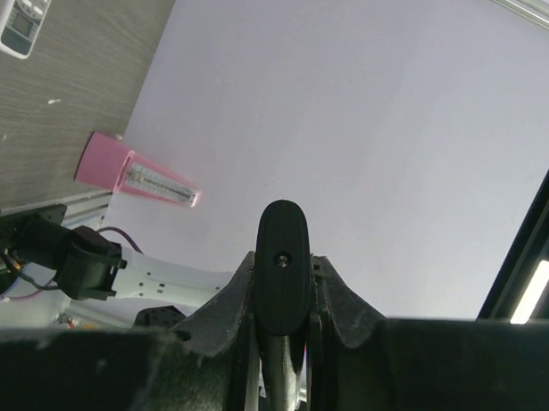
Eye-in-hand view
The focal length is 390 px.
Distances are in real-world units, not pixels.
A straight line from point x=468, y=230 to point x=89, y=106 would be 82.7 centimetres long.
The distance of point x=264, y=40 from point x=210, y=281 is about 52.0 centimetres.
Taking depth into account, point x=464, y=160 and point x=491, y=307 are 198.1 centimetres apart.
